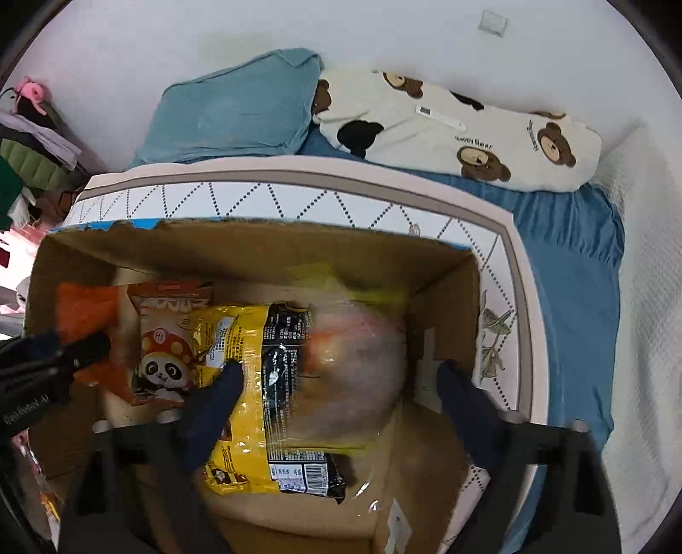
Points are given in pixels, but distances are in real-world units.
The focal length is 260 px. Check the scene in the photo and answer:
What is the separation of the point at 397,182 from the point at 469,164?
443mm

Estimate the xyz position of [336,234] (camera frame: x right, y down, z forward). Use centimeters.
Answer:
(-0.1, -2.7, 12.8)

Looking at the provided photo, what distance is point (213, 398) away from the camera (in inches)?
3.13

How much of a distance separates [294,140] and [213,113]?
317 millimetres

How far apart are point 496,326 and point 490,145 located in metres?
0.641

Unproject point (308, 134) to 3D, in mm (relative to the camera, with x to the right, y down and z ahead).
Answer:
(-88, -450, 668)

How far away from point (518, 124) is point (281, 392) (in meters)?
0.885

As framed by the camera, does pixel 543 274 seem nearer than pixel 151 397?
No

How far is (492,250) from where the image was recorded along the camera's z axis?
24.1 centimetres

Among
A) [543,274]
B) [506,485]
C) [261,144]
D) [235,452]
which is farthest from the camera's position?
[261,144]

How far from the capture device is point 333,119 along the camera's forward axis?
0.615 metres

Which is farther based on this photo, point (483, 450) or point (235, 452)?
point (235, 452)

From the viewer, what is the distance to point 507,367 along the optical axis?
19.6 centimetres

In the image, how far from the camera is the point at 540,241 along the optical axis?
576 millimetres

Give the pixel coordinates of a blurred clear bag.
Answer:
(354, 363)

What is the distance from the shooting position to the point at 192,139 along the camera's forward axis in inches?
26.47

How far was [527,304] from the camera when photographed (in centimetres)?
21.9

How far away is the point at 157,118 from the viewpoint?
661mm
